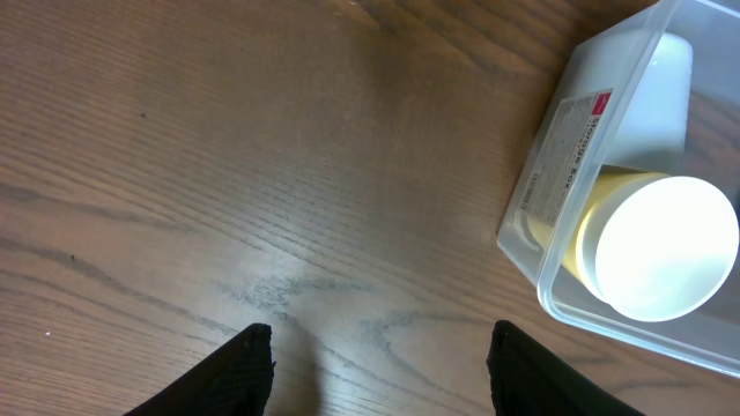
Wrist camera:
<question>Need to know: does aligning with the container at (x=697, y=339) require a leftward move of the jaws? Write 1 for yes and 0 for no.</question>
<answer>0</answer>
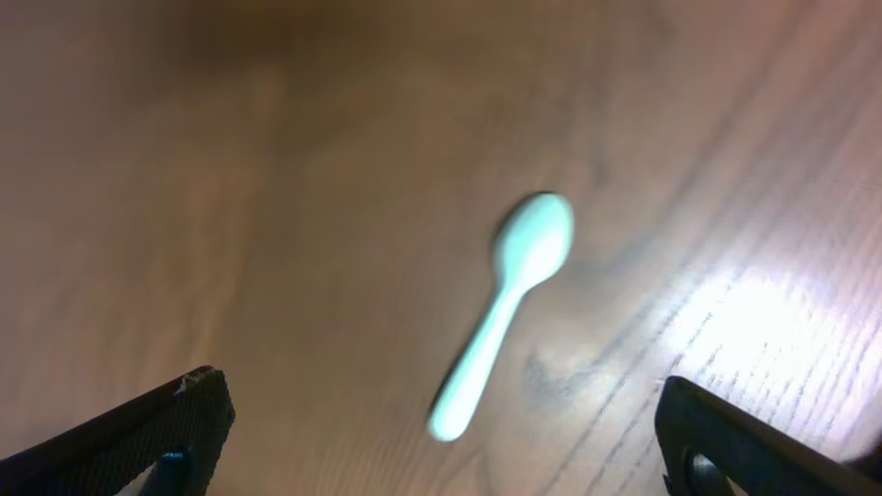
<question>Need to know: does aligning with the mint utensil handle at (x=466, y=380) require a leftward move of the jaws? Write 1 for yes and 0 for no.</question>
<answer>0</answer>
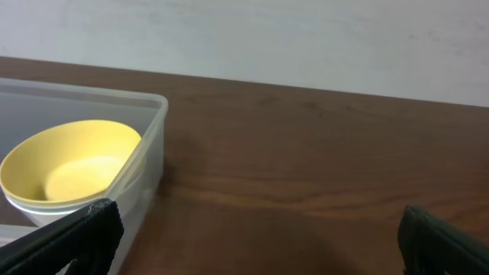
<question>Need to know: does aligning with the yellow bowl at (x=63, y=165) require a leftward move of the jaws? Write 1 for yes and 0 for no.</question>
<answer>1</answer>
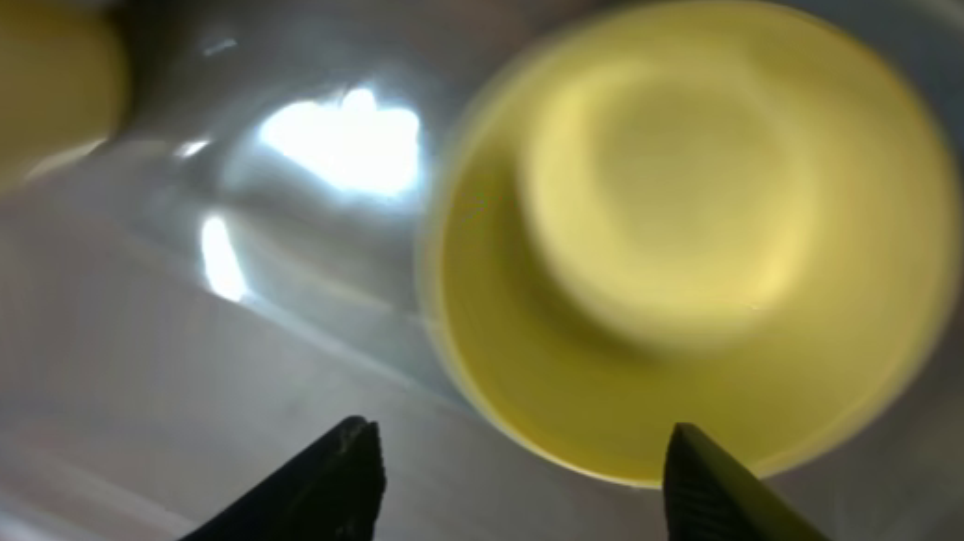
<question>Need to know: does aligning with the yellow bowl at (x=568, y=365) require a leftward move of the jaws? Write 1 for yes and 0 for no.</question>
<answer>0</answer>
